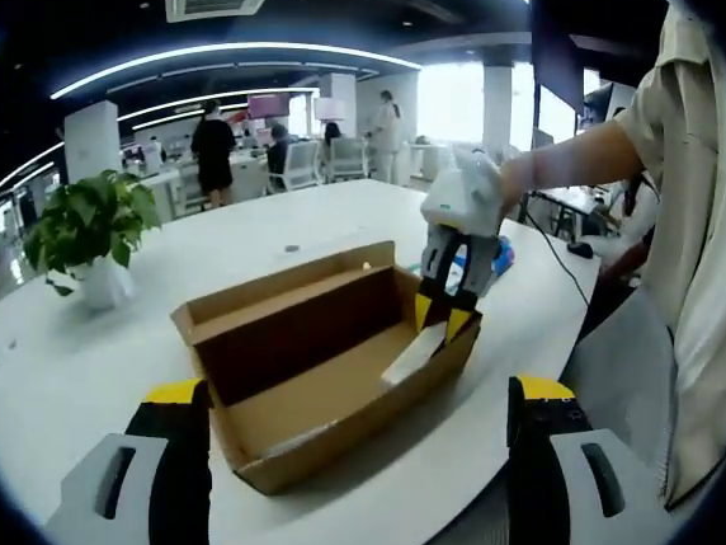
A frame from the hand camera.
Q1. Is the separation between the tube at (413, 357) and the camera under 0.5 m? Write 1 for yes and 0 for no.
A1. 1

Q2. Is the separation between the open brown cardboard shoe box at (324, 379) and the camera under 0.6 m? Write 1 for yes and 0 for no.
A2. 1

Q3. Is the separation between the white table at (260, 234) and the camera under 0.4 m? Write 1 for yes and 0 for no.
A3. 0

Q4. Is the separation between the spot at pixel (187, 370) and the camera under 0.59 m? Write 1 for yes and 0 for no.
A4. 1

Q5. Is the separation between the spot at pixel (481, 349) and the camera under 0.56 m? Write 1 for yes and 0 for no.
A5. 1

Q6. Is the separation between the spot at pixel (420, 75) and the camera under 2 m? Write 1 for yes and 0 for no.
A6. 0

